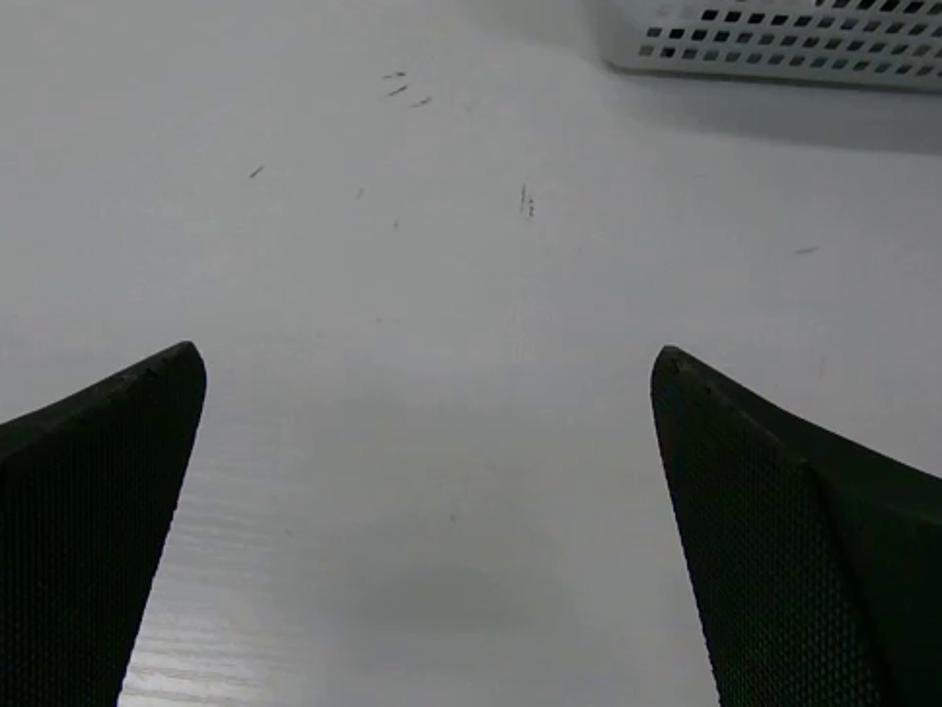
How far should the hand move laterally to line up with the basket seen at x=911, y=6?
=> Right: 0.199 m
How much further along its pointing direction must the tool tip go to reach the level of the basket seen at x=911, y=6?
=> 0.212 m
